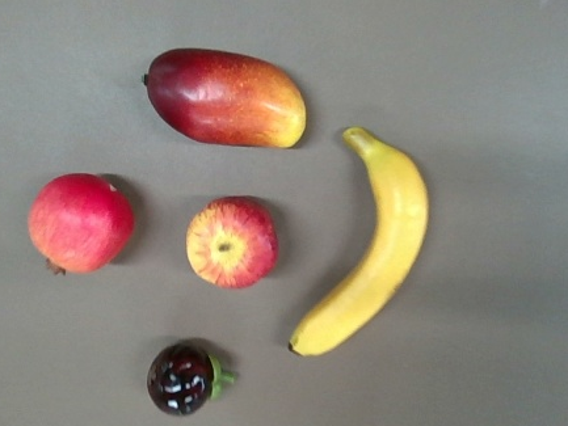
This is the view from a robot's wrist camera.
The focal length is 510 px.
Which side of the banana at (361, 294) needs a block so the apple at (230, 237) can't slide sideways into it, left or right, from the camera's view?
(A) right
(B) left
B
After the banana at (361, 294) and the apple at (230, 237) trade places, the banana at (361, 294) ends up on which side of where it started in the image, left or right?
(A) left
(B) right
A
